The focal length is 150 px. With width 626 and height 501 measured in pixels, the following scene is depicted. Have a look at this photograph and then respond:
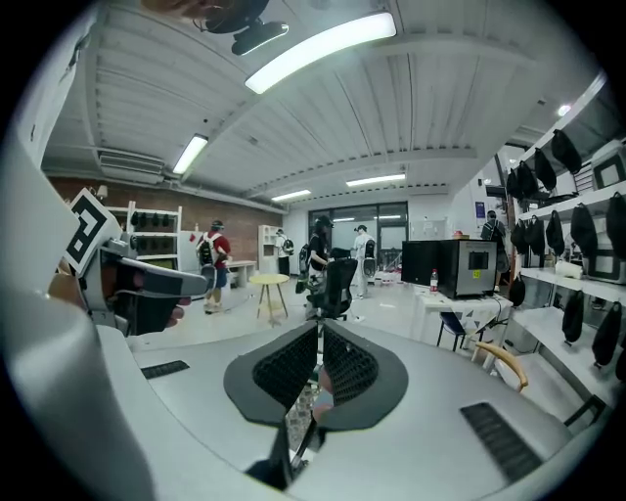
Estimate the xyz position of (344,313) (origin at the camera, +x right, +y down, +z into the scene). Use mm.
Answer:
(431, 1120, 2373)

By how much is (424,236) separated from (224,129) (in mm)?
4338

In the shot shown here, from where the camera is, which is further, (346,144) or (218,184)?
(218,184)

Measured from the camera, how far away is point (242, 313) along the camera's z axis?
7.410 ft

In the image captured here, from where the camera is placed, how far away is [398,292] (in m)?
3.192

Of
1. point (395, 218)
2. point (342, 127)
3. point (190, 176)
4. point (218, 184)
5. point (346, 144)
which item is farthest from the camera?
point (395, 218)

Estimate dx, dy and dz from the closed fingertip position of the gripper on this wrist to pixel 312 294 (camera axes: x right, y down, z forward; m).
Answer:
(-0.085, 0.559, 1.797)

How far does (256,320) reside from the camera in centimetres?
208.7

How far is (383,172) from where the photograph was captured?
3.001m

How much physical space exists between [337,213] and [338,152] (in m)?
2.601

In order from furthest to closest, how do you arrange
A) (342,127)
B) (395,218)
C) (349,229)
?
(349,229), (395,218), (342,127)

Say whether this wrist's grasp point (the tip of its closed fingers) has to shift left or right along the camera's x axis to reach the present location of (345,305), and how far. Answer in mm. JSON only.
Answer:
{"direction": "right", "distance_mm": 340}

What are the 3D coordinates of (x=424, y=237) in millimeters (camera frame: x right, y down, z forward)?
(2568, -261, 3145)

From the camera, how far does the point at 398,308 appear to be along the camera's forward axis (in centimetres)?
235.4

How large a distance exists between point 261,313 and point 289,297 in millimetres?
852

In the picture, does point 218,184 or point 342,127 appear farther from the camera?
point 218,184

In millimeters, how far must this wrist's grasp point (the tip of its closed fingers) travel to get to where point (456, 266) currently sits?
1267

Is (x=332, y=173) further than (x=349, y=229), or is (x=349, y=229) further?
(x=349, y=229)

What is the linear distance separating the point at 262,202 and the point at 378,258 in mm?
4014

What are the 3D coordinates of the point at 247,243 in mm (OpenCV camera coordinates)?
(-2214, -150, 4297)

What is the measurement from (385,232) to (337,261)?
312.3 centimetres

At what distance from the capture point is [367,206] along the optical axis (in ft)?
14.513

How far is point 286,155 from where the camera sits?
7.926 feet

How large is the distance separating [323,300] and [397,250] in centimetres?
318.1

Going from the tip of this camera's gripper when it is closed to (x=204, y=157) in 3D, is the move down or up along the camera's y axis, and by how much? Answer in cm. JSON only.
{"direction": "up", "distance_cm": 153.7}

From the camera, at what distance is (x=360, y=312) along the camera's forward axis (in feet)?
7.741

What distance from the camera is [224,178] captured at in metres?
2.994
